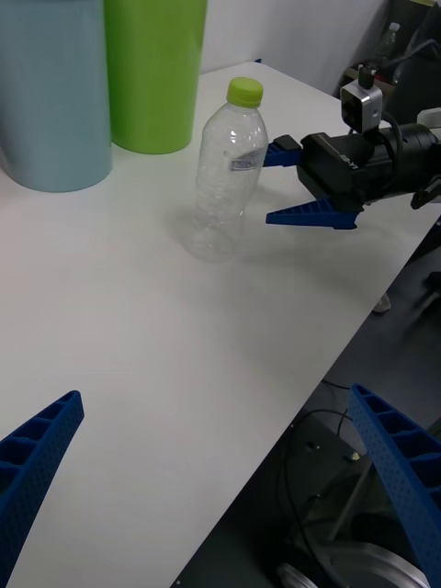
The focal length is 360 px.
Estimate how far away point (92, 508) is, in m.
0.27
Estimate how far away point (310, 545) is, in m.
0.56
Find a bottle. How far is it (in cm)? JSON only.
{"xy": [225, 175], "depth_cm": 35.6}
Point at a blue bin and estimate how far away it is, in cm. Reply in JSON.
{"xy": [50, 93], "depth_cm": 39.7}
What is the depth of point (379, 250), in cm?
51.9
